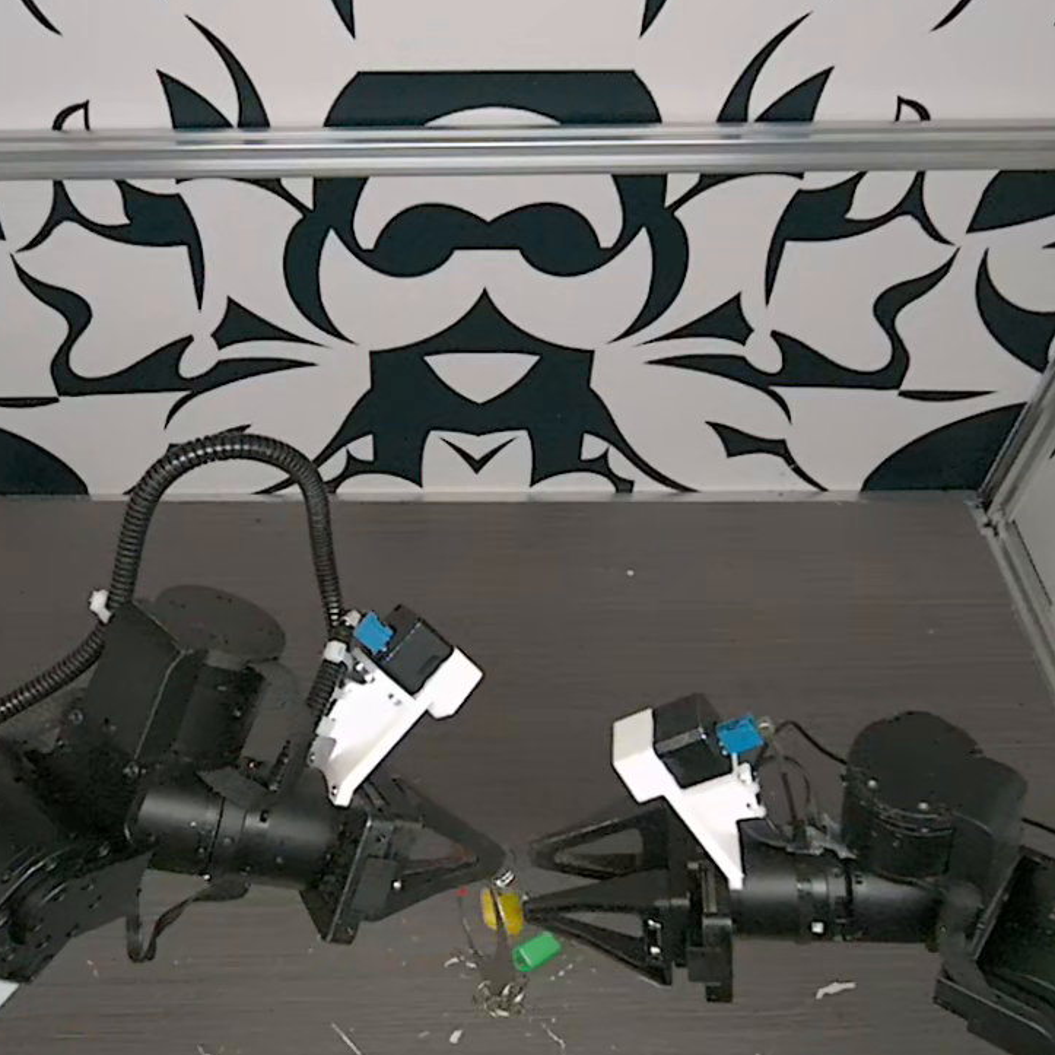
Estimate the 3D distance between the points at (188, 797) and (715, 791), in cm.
23.4
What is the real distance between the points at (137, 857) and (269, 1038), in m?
0.493
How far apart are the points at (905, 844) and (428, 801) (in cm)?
21.4
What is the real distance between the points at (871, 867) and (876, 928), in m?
0.040
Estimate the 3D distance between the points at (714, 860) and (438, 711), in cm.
14.6
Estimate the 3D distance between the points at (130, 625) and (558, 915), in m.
0.265
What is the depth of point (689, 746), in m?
0.485
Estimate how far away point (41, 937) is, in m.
0.416
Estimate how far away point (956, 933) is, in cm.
48.5
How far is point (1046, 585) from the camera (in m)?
1.211
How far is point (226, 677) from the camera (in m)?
0.442
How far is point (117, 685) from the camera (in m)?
0.436
